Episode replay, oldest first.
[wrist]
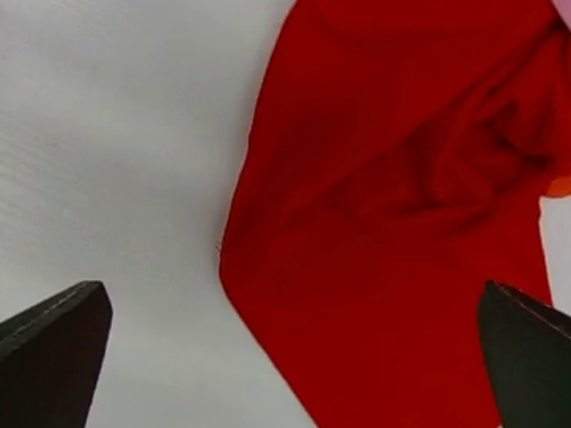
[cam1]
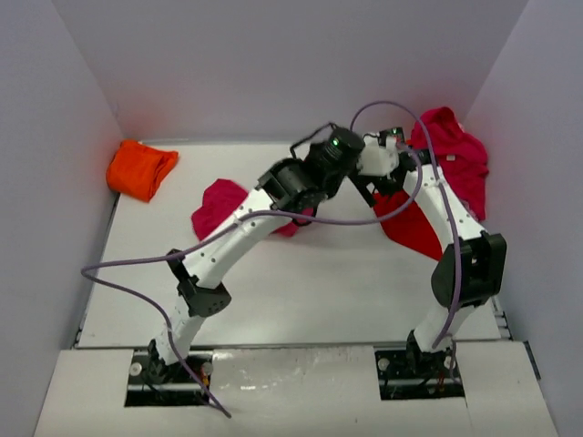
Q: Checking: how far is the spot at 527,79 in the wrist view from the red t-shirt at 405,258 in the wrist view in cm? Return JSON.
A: {"result_cm": 11.7}
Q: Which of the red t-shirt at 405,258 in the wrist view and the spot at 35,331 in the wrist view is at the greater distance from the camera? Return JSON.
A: {"result": "red t-shirt at 405,258 in the wrist view"}
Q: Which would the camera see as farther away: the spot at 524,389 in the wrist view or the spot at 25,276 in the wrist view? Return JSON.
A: {"result": "spot at 25,276 in the wrist view"}
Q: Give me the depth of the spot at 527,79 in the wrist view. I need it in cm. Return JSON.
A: {"result_cm": 27.0}
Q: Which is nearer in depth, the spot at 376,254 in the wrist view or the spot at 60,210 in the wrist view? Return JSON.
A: {"result": "spot at 60,210 in the wrist view"}
